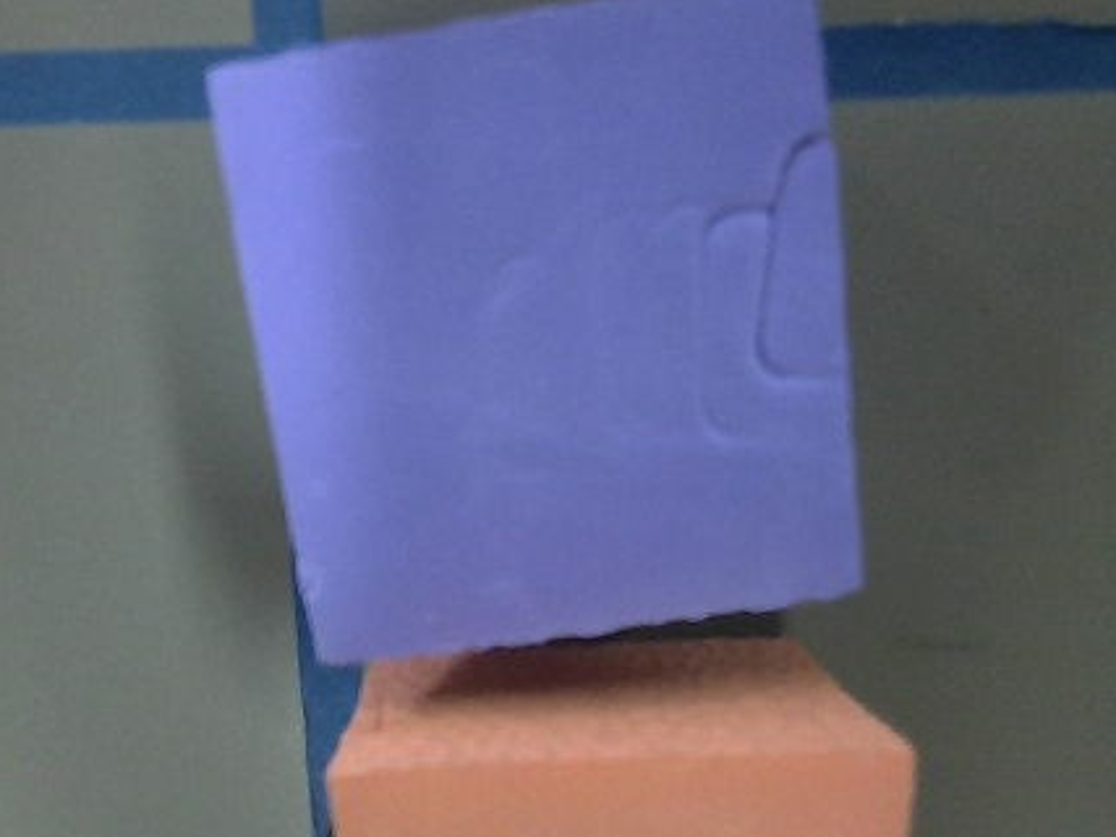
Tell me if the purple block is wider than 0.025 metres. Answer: Yes.
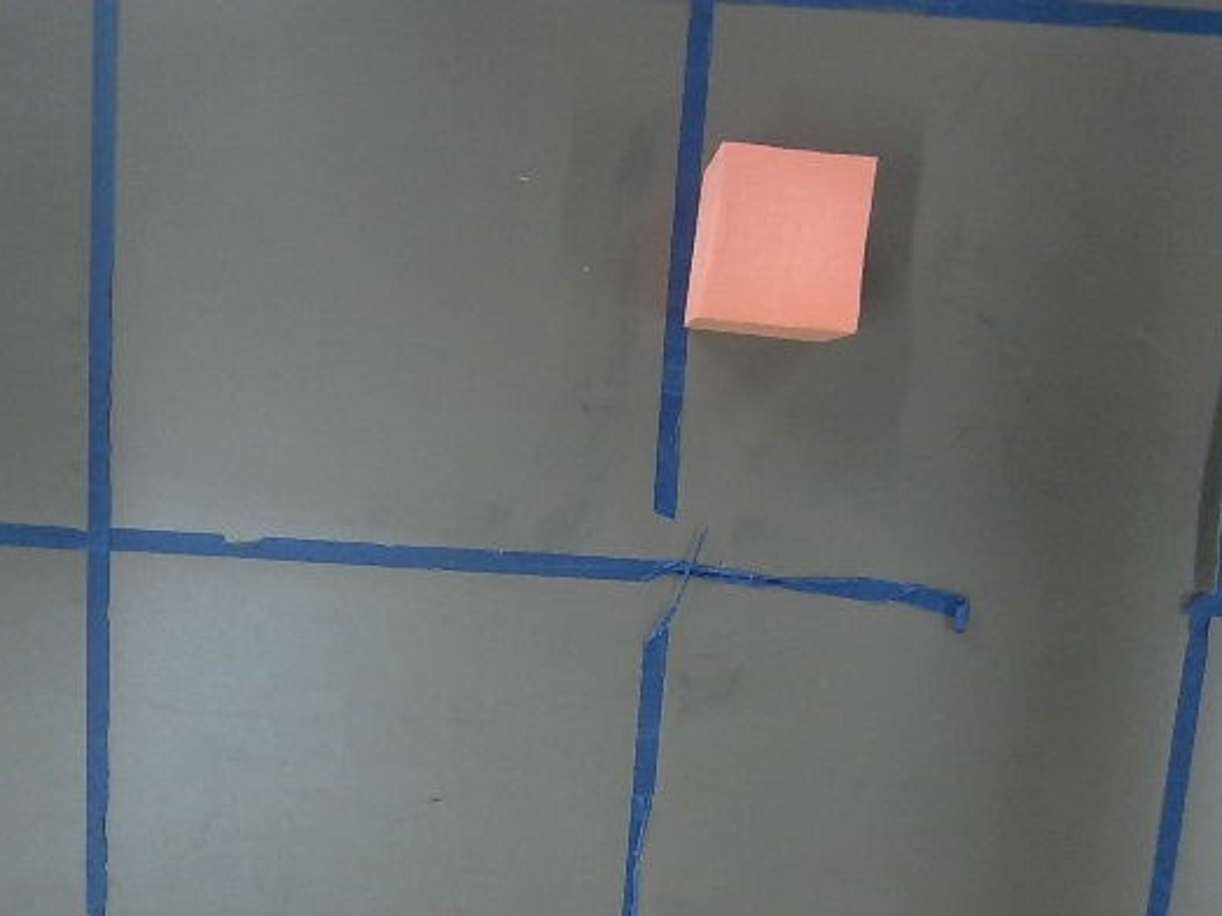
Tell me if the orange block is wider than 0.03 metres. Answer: Yes.
